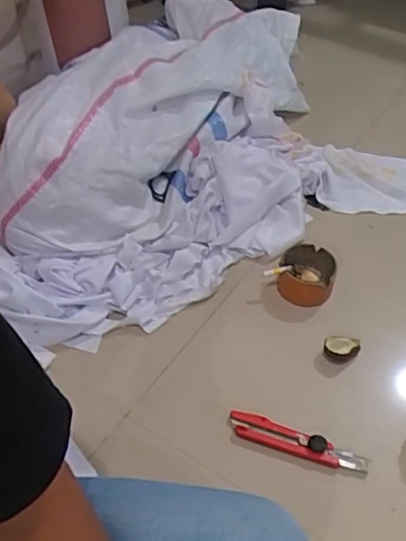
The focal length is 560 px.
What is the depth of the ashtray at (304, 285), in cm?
81.5
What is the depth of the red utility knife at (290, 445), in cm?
63.7
